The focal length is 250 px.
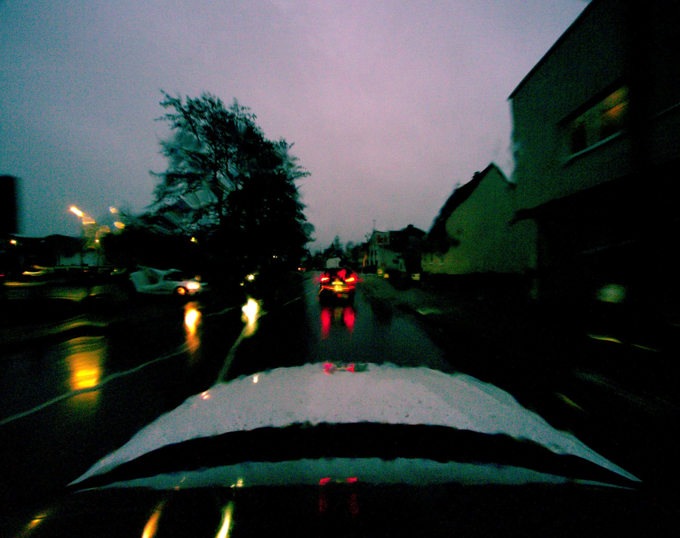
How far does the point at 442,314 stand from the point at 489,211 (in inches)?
606

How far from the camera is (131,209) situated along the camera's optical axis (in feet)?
74.0

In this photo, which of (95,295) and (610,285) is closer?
(610,285)

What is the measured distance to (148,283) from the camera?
13.2m

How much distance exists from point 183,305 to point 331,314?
271 inches

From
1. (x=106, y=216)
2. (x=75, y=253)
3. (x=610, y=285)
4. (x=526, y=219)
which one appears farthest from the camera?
(x=75, y=253)

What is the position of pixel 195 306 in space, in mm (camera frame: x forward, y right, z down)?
(13313, -7802, 2030)

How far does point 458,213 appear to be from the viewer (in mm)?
18769

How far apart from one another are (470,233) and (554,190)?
11026 millimetres

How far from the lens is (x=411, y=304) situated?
953cm

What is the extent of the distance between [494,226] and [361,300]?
13485 mm

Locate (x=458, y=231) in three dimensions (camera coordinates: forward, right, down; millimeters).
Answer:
(18782, 8399, -2633)

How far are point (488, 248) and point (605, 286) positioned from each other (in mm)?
16298

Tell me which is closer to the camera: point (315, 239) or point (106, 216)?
point (106, 216)

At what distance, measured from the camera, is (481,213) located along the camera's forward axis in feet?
62.8

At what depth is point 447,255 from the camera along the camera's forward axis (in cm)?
1914

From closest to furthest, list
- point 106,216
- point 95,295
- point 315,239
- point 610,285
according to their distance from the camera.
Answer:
point 610,285
point 95,295
point 106,216
point 315,239

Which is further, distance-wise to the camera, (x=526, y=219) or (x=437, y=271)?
(x=437, y=271)

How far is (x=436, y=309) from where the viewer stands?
8319 mm

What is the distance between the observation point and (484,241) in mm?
19144

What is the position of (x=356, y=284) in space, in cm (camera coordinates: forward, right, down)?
(1265, 59, 82)

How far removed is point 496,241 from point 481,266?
233 centimetres

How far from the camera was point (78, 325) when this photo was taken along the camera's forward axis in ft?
24.0
